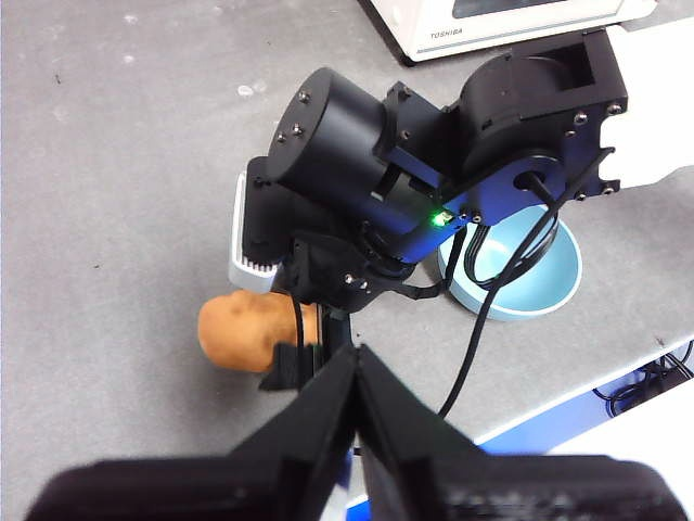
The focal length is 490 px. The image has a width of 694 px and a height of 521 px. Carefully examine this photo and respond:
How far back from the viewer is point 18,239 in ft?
1.408

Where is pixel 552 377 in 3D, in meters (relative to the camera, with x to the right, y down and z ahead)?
(0.165, 0.097, 0.415)

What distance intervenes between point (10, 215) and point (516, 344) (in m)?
0.461

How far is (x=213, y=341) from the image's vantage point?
355 mm

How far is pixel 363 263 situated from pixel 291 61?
1.294ft

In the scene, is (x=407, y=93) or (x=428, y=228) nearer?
(x=407, y=93)

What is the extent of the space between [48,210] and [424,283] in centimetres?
34.6

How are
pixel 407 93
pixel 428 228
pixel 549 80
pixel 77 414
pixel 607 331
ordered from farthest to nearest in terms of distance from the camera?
pixel 607 331 → pixel 77 414 → pixel 428 228 → pixel 407 93 → pixel 549 80

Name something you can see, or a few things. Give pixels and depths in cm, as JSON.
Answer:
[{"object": "bowl", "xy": [543, 283], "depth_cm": 42.4}, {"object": "potato", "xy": [241, 331], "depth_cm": 34.9}]

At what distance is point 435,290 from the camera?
1.201ft

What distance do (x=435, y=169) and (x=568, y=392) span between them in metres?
0.275

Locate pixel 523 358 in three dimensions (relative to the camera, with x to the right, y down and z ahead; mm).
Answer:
(143, 83, 420)

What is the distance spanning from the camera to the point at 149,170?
0.479 m

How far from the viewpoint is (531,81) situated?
0.674 feet

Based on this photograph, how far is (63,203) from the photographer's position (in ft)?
1.479

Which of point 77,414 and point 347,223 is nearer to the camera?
point 347,223

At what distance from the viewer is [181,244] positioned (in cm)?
44.3

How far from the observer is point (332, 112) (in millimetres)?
213
